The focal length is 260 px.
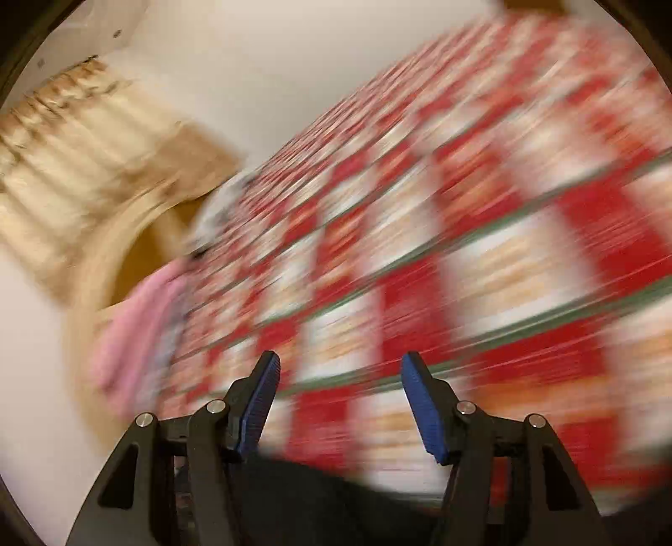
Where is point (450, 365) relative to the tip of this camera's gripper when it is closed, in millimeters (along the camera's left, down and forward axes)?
(-80, 18, 40)

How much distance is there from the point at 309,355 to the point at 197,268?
0.95 metres

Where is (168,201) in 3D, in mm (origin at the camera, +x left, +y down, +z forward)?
(937, -484, 1135)

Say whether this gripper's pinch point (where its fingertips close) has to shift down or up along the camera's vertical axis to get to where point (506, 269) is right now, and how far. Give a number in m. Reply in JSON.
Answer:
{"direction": "up", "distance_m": 0.052}

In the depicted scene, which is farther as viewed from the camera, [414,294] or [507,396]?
[414,294]

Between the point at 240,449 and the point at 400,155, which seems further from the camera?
the point at 400,155

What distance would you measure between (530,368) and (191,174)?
171.3 cm

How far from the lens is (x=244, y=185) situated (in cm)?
117.1

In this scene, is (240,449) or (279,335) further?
(279,335)

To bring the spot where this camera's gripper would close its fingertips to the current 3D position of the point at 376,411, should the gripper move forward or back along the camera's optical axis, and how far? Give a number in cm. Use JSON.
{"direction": "forward", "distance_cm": 6.2}

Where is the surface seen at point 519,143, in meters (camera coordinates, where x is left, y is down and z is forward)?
(-0.201, -0.162, 0.200)

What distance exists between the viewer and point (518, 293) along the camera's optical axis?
153 millimetres

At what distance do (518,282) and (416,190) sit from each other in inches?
7.51

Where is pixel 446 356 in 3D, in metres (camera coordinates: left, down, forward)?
(-0.079, 0.050, 0.175)

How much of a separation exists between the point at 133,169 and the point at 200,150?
491 millimetres

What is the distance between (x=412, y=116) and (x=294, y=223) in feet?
1.06

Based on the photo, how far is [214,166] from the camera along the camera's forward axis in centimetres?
142.0

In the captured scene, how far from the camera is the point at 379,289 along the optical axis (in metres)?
0.26

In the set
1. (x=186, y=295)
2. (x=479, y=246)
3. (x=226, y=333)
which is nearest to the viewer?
(x=479, y=246)

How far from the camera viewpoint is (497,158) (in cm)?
21.7

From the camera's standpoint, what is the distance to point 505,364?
13.7 centimetres

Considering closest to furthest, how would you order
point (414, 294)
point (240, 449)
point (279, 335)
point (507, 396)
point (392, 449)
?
1. point (240, 449)
2. point (507, 396)
3. point (392, 449)
4. point (414, 294)
5. point (279, 335)

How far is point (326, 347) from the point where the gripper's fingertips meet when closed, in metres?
0.14

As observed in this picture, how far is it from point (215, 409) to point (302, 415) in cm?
18.9

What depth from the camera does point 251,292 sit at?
46.7 cm

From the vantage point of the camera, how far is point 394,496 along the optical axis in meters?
0.14

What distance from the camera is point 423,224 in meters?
0.26
